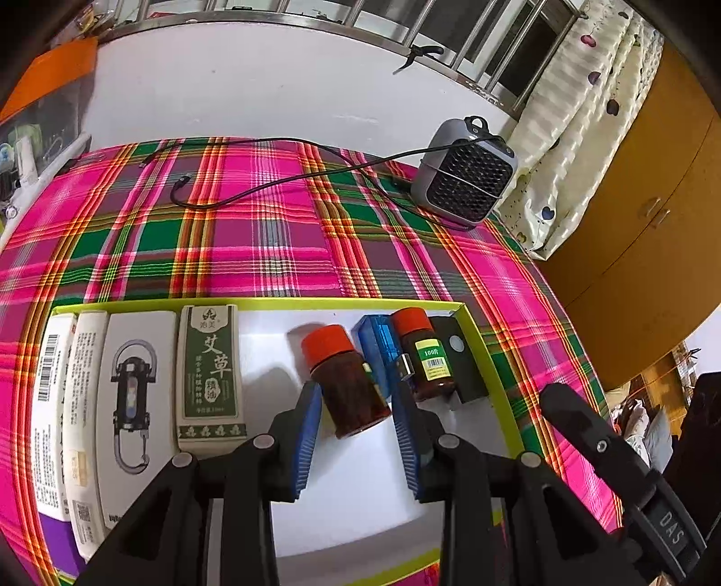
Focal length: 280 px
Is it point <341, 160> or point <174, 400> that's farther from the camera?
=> Point <341, 160> is the farther one.
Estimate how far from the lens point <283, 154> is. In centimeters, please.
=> Point <283, 154> sits about 31.7 cm away.
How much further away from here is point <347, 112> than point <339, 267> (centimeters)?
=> Point <347, 112> sits 26.9 cm further back.
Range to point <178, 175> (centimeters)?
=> The camera is 23.3 cm from point <178, 175>.
